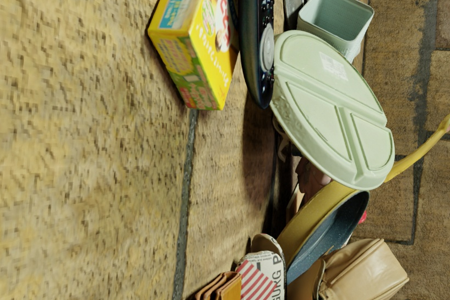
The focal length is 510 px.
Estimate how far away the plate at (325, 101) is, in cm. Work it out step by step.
Opposite edges: (277, 35), (378, 187)
True size ≈ 22.6 cm
Size in the image = √((378 - 277)² + (187 - 35)²) = 182 px
Distance from the camera = focal length · true size / size in the image = 510 · 22.6 / 182 = 63.3 cm
